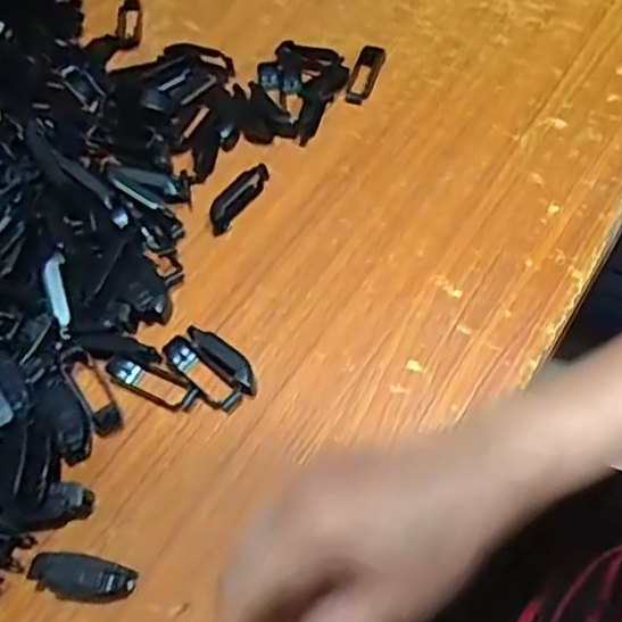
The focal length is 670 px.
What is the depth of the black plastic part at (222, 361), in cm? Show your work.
Opposite edges: (187, 329), (257, 388)
True span: about 5.4 cm
Span in pixels = sqrt((257 - 187)^2 + (388 - 329)^2) = 92 px
Distance = focal length * true span / span in pixels = 670 * 5.4 / 92 = 39.3 cm
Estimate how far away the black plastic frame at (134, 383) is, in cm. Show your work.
Opposite edges: (108, 361), (195, 403)
True span: about 5.7 cm
Span in pixels = sqrt((195 - 108)^2 + (403 - 361)^2) = 97 px
Distance = focal length * true span / span in pixels = 670 * 5.7 / 97 = 39.4 cm
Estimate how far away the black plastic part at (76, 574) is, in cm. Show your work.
Opposite edges: (28, 567), (135, 588)
True span: about 5.5 cm
Span in pixels = sqrt((135 - 28)^2 + (588 - 567)^2) = 109 px
Distance = focal length * true span / span in pixels = 670 * 5.5 / 109 = 33.8 cm
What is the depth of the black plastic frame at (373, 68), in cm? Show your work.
Opposite edges: (377, 46), (352, 104)
True span: about 4.8 cm
Span in pixels = sqrt((377 - 352)^2 + (104 - 46)^2) = 63 px
Distance = focal length * true span / span in pixels = 670 * 4.8 / 63 = 51.0 cm
